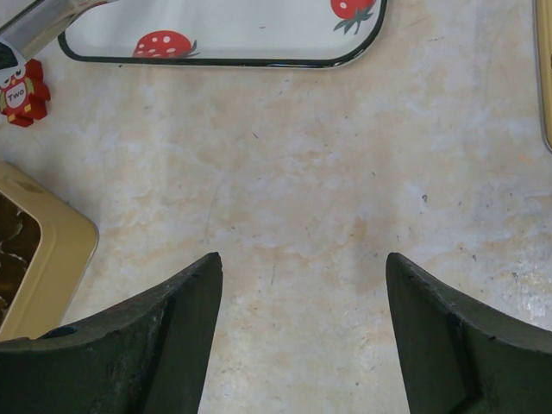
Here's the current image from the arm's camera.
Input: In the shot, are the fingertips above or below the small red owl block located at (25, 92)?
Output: below
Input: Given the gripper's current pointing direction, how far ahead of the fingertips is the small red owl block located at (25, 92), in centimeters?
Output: around 27.9 cm
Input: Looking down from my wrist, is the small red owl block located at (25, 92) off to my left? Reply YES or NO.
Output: YES
